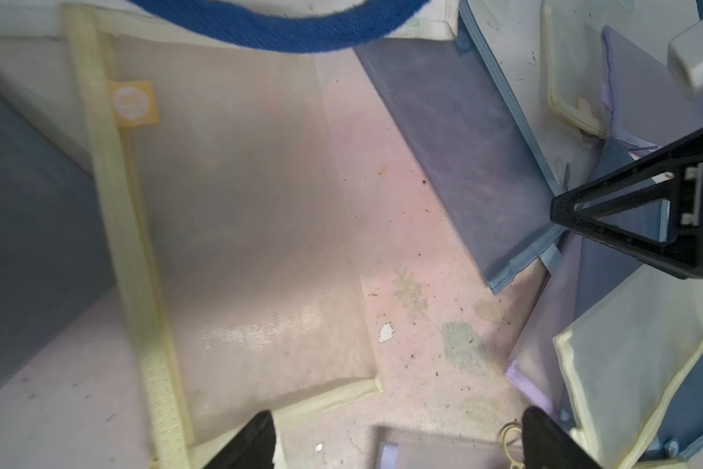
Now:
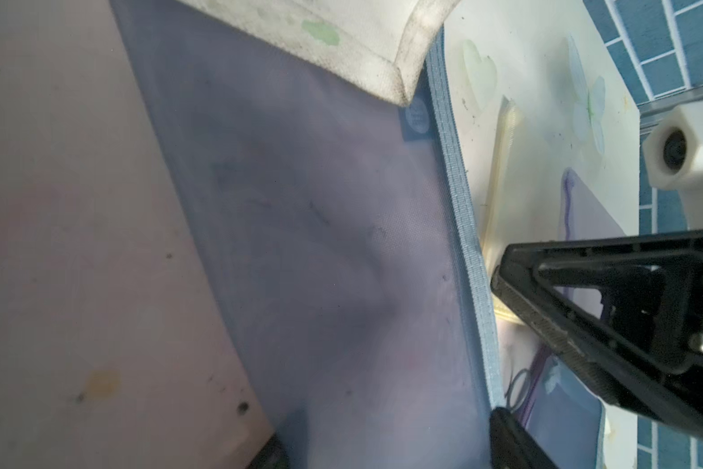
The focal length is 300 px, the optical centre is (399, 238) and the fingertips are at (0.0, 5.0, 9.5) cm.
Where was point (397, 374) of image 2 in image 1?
[490, 175]
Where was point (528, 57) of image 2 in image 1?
out of view
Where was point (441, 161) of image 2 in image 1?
[481, 60]
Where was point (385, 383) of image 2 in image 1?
[480, 176]
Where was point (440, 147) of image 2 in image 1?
[478, 53]
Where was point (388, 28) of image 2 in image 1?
[438, 5]
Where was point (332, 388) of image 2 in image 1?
[455, 177]
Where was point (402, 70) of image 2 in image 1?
[449, 22]
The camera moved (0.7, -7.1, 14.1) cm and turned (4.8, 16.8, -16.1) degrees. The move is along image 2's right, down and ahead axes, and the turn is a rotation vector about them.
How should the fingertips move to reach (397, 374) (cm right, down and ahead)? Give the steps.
Match in image 1: (490, 175)
Lens distortion: small, but non-square pixels can throw off triangulation
Depth by eye: about 11.8 cm
Right of the camera: about -0.1 cm
Down from the camera: about 5.0 cm
From the fingertips = (right, down, depth) - fingertips = (-0.1, 5.0, 11.8) - (0.0, 5.0, 9.5) = (-0.1, 0.0, 2.3) cm
Between the fingers? no
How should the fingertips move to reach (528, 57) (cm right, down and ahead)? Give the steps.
Match in image 1: out of view, so can't triangulate
Depth by eye: about 20.4 cm
Right of the camera: about 8.7 cm
Down from the camera: about -11.6 cm
From the fingertips = (right, down, depth) - fingertips = (8.7, -11.6, 20.4) - (0.0, 5.0, 9.5) = (8.7, -16.6, 10.9) cm
Between the fingers? no
